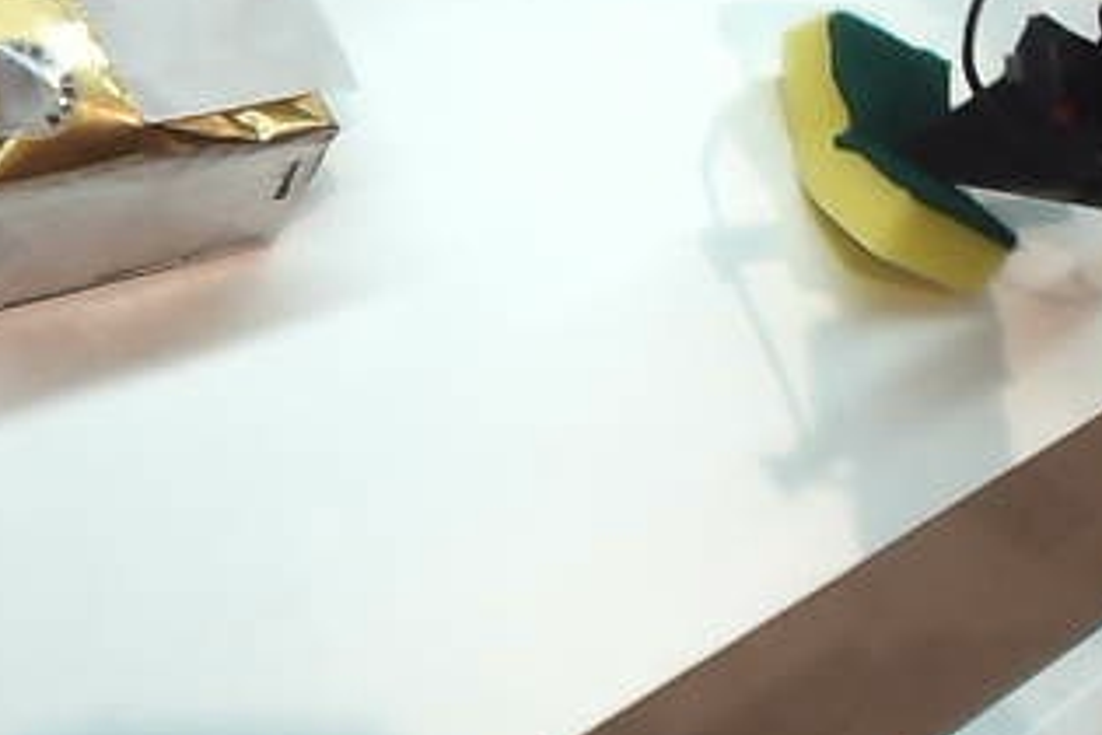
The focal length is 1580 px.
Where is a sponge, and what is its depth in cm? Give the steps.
Location: (865, 89)
Edge pixels: (831, 16), (939, 286)
Size in pixels = √((939 - 831)² + (286 - 16)²) = 291 px
Actual size ≈ 10.3 cm
Depth = focal length × actual size / size in pixels = 1580 × 10.3 / 291 = 55.9 cm
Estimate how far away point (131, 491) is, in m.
0.397
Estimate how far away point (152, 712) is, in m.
0.379
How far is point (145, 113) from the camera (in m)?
0.370
